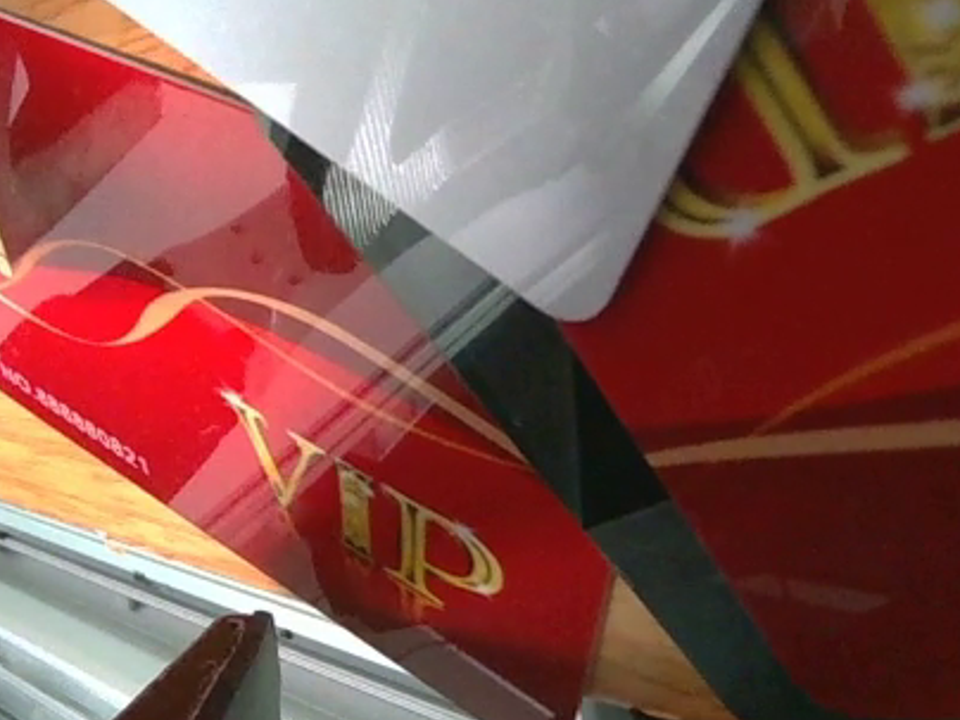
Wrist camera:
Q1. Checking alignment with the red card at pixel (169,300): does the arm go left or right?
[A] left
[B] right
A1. [A]

